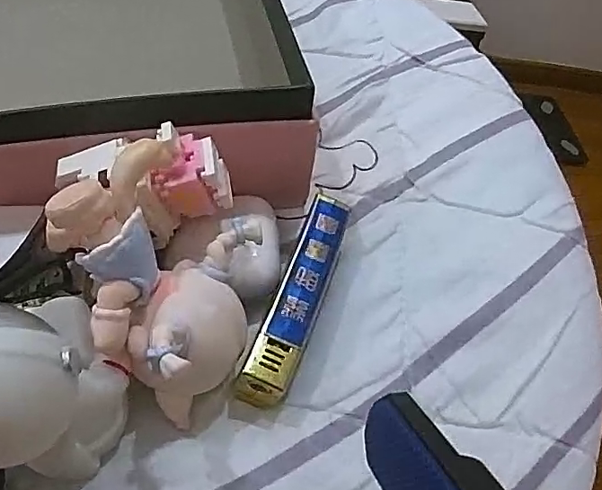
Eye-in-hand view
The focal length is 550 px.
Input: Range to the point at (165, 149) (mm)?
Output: 164
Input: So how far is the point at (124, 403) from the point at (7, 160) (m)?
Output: 0.097
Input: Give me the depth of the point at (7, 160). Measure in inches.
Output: 6.9
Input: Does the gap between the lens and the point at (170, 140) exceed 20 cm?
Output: nope
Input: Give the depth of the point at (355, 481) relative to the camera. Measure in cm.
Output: 16.6
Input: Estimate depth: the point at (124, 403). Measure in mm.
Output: 155
